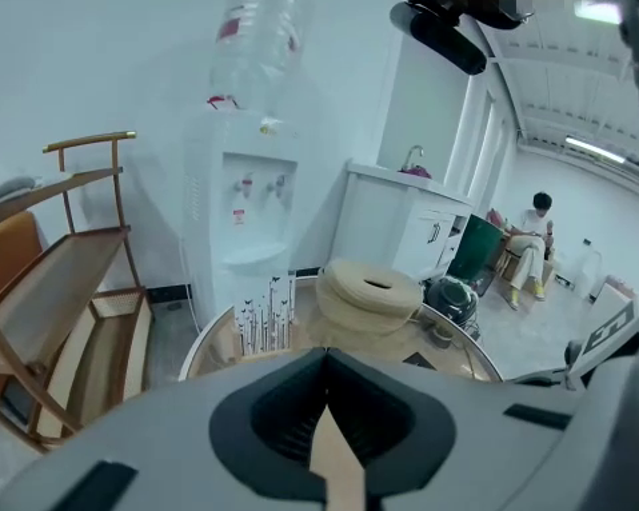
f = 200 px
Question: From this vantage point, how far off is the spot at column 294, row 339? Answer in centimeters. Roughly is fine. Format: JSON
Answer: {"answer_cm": 32}

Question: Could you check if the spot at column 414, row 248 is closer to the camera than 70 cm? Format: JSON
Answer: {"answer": false}

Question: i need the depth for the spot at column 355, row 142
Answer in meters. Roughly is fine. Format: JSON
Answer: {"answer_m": 1.10}

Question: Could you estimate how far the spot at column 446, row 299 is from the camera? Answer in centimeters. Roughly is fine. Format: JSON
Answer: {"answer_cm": 106}

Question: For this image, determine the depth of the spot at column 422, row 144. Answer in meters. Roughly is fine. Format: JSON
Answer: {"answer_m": 1.56}

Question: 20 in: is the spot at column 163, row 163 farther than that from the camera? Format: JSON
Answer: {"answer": true}

